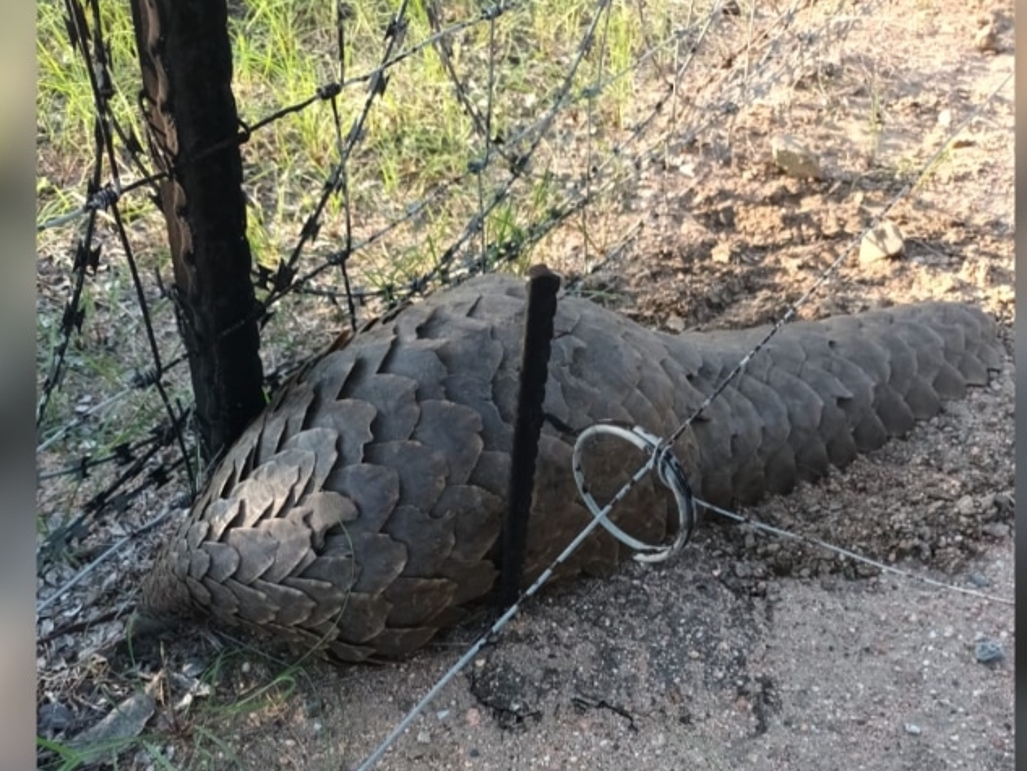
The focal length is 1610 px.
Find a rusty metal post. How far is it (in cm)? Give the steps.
Position in the image: (526, 429)
Opposite edges: (508, 601), (544, 268)
Span in pixels = √((544 − 508)² + (601 − 268)²) = 335 px
Physical span ≈ 29.0 cm
Depth = focal length × physical span ÷ span in pixels = 1610 × 29.0 ÷ 335 = 139.4 cm
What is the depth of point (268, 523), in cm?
146.2
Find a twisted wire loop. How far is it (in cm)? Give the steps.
Position in the image: (664, 474)
Opposite edges: (597, 424), (678, 551)
Span in pixels = √((678 − 597)² + (551 − 424)²) = 151 px
Physical span ≈ 13.4 cm
Depth = focal length × physical span ÷ span in pixels = 1610 × 13.4 ÷ 151 = 142.9 cm
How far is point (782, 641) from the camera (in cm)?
163.7
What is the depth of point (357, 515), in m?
1.44
